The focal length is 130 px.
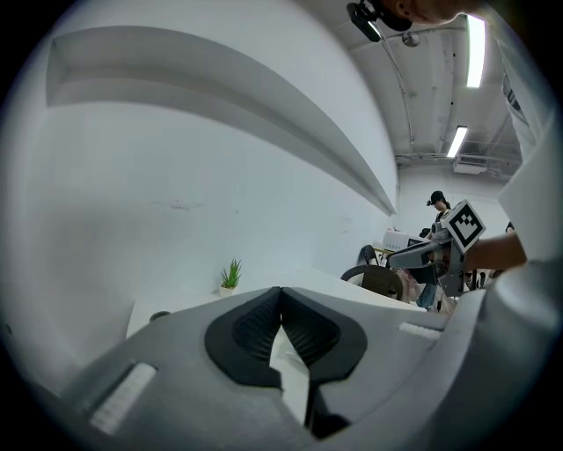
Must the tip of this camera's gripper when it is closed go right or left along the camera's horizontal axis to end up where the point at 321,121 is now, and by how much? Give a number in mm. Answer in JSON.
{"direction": "right", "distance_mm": 177}

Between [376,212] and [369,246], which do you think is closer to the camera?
[369,246]

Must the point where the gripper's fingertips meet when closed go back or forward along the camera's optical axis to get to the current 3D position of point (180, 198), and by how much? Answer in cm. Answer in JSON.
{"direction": "forward", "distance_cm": 21.2}

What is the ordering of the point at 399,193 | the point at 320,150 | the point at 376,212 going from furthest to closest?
1. the point at 399,193
2. the point at 376,212
3. the point at 320,150

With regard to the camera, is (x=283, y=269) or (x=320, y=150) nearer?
(x=283, y=269)

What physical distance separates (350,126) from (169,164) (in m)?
0.877

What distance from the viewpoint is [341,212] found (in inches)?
37.58

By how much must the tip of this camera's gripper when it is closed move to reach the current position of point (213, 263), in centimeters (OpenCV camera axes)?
(-23.2, 8.0, 29.3)

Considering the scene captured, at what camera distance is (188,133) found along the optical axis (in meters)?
0.302

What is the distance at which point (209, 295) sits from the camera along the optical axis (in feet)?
1.269

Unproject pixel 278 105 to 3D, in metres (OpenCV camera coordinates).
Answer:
(-0.010, -0.481, 0.434)

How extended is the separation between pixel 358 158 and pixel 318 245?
659 mm

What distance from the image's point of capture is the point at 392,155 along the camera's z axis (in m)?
2.361

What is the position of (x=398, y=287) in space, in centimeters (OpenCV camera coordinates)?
(96.6, 53.0, 82.1)

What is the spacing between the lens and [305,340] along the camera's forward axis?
0.219 ft

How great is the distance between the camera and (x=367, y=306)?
0.193ft

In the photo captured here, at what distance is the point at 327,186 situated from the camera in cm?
78.9

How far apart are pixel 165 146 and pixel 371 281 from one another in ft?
5.313

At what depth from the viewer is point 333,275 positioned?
101.7 centimetres

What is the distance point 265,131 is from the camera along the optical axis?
46.6 centimetres

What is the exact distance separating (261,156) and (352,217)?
3.214 ft

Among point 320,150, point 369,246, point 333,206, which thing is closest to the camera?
point 320,150

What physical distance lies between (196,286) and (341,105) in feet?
3.483

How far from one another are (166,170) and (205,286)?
38.0 centimetres

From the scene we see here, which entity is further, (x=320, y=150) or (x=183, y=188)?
(x=320, y=150)

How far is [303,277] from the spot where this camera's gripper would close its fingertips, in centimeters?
56.4

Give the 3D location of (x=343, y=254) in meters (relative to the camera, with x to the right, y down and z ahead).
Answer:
(0.547, 0.268, 1.082)
